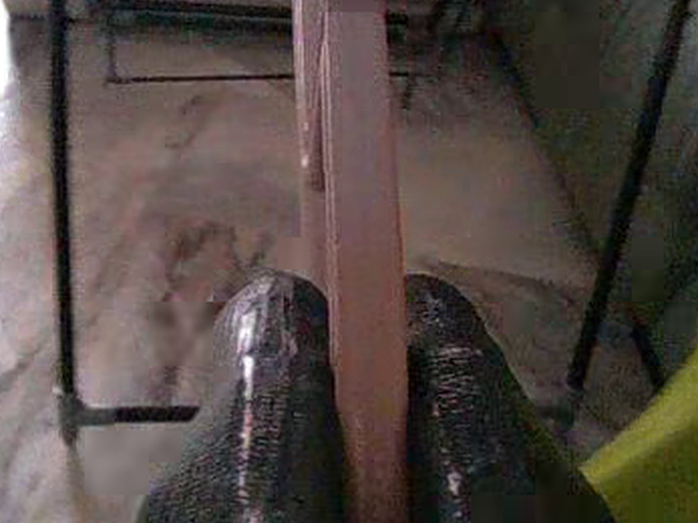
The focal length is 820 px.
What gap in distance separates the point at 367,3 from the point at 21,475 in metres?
0.746

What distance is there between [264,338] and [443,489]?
2.1 centimetres

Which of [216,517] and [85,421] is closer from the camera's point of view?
[216,517]

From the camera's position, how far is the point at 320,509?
0.060 meters

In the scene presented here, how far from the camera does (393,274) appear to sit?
78 mm

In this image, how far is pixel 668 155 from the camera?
0.851m

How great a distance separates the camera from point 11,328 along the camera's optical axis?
0.837 meters

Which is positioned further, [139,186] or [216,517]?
[139,186]

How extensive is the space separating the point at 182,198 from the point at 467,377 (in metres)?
0.983

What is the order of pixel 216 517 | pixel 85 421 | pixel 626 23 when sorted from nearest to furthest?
pixel 216 517 < pixel 85 421 < pixel 626 23

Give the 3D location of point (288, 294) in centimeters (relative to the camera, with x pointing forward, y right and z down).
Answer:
(7.9, -0.6, 0.3)

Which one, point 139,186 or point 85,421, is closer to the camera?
point 85,421

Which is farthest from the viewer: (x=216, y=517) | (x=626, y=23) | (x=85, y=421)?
(x=626, y=23)

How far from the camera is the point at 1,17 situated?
1225 millimetres

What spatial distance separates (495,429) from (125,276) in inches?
35.13

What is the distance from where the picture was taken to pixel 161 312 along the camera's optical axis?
89.1 cm

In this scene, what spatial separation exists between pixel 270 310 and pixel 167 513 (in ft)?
0.075

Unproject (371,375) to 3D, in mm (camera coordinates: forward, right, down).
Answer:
(72, 2, 10)

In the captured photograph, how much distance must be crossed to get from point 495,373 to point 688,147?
2.691 ft

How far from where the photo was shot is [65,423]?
0.744 metres

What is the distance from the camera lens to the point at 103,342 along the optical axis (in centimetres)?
84.9

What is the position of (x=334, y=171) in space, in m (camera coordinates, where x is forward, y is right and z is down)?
(0.083, -0.002, -0.009)

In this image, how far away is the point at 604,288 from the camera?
0.815 meters
